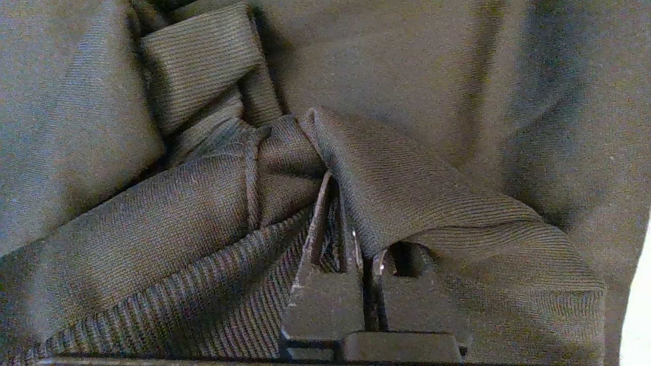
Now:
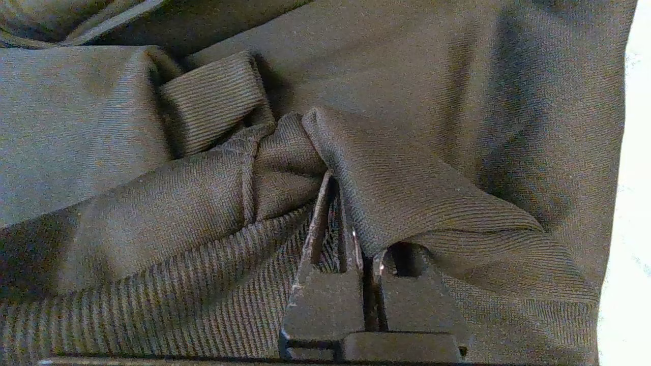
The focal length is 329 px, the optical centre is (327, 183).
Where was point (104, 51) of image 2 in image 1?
out of view
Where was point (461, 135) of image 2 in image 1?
[482, 112]
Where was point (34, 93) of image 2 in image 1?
out of view
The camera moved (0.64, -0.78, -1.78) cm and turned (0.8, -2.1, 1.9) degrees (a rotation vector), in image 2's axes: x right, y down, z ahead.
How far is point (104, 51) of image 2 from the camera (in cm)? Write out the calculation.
Match in image 1: out of view, so can't triangulate
Depth ≈ 15.6 cm
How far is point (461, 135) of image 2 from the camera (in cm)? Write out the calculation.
Match in image 1: (482, 112)
Lens distortion: small
With the camera's turn undone = (482, 112) rotated by (-0.8, 2.1, -1.9) degrees = (494, 110)
Disparity in x = 494 − 461 = 33 px
Pixels from centre = 494 − 327 = 167 px
Depth = (focal length × move right − pixels from centre × move ahead) / disparity = (329 × 0.64 − 167 × (-1.78)) / 33 = (210.56 − (-297.26)) / 33 = 507.82 / 33 = 15.4 cm
